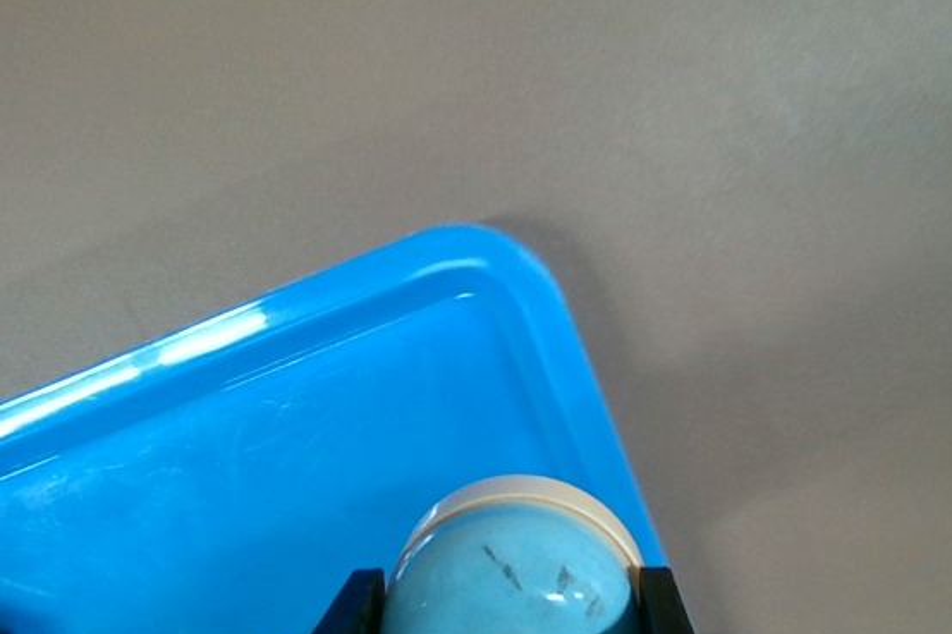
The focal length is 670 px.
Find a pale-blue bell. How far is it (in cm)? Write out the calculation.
Pixel: (516, 560)
Endpoints: (382, 620), (638, 620)
Size in the image = 638 - 382 = 256 px
Real size ≈ 5.3 cm
Distance from the camera = focal length · real size / size in the image = 670 · 5.3 / 256 = 13.9 cm
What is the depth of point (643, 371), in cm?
25.9
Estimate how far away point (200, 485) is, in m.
0.259
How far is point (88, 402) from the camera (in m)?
0.220
